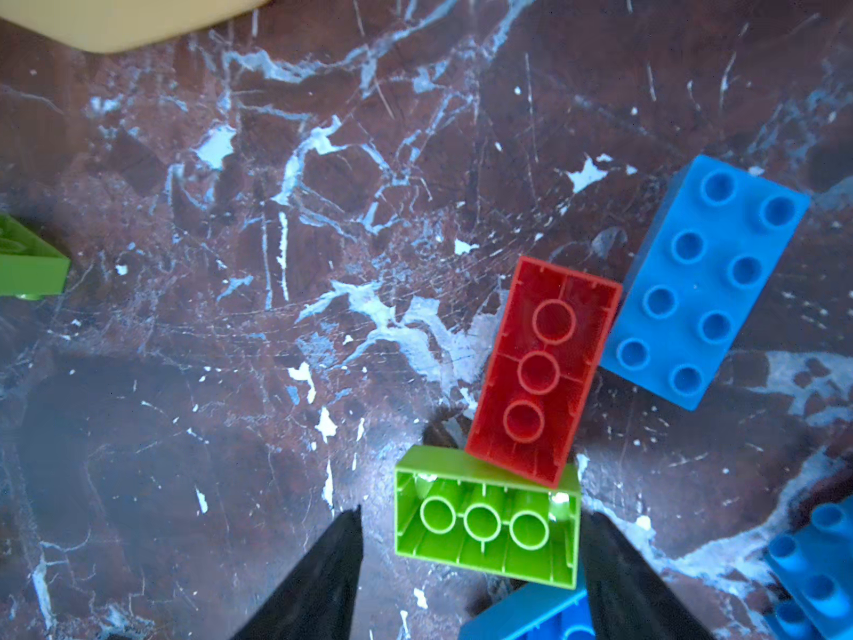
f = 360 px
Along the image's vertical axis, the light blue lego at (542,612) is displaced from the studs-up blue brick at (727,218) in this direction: down.
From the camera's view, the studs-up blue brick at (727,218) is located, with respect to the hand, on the right.
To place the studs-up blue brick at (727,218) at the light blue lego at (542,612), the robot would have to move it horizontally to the left in the image.
